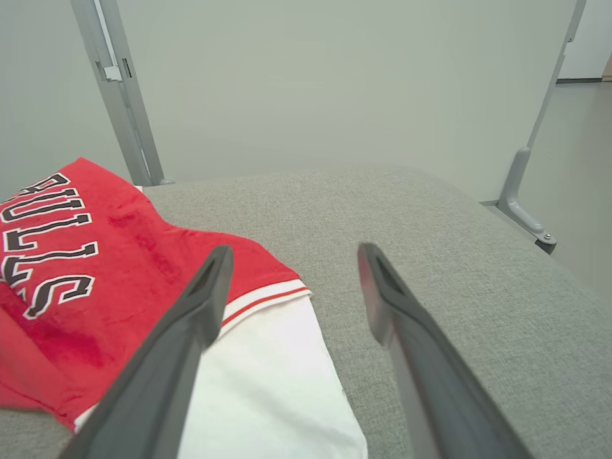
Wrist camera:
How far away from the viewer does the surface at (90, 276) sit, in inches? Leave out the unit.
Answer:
8.5
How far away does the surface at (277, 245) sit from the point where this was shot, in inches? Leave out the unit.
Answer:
11.6
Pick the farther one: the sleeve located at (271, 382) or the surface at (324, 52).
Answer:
surface at (324, 52)
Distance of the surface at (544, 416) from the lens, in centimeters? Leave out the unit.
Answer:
17.9
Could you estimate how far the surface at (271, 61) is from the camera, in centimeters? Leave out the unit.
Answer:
64.3
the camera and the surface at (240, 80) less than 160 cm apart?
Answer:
Yes.
